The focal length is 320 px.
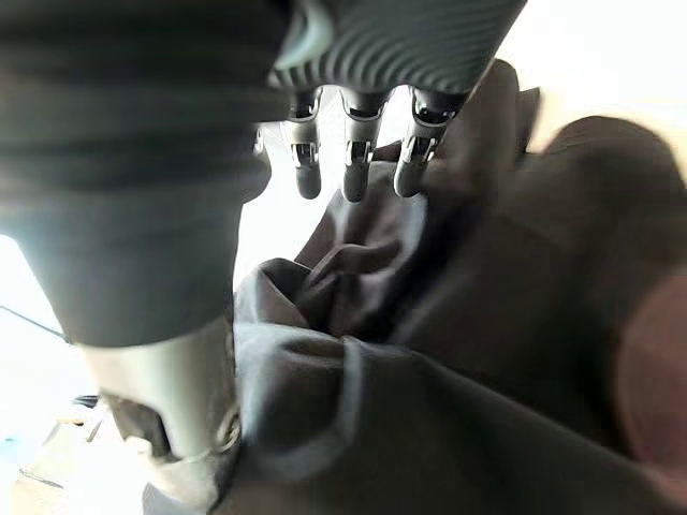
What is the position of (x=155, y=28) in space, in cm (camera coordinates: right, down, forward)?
(-2.3, -3.1, 4.1)

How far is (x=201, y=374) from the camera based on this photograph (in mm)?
73

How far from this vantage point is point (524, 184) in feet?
0.669

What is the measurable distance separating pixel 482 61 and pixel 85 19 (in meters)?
0.076

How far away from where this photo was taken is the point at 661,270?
0.519 feet

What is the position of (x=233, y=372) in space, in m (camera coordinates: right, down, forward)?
(-0.026, 0.026, 0.082)

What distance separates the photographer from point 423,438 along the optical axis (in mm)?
97

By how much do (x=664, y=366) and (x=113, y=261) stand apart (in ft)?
0.660

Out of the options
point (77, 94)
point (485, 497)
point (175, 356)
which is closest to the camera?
point (77, 94)

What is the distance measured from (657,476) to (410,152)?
14.8 centimetres

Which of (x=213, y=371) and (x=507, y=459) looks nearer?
(x=213, y=371)

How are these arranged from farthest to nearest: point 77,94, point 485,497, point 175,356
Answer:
point 485,497, point 175,356, point 77,94

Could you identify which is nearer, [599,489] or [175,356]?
[175,356]

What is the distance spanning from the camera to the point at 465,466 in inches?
3.72

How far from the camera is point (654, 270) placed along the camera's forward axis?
0.523 feet

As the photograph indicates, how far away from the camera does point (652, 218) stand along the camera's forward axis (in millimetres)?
175

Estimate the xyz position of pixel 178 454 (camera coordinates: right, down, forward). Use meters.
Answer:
(-0.039, 0.046, 0.080)

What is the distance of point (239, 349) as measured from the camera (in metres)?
0.124

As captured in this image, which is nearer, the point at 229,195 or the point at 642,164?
the point at 229,195

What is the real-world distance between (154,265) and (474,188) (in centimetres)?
20.7

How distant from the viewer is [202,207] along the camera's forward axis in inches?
2.28

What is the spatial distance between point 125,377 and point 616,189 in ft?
0.825
